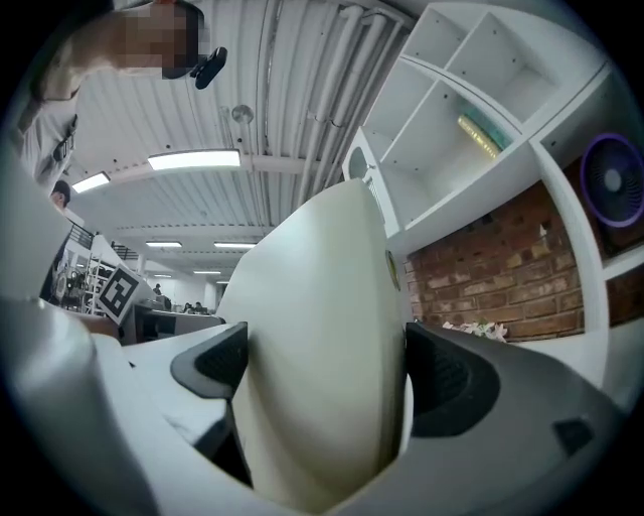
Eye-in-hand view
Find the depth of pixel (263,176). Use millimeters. Somewhere near 2264 millimeters.
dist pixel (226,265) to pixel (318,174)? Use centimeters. Just about 470.4 centimeters.
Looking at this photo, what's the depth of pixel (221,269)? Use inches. The camera is 187.5 inches from pixel (221,269).
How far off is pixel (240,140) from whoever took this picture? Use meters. About 1.570 meters.
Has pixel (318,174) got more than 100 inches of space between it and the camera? No.
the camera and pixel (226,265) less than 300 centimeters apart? No.
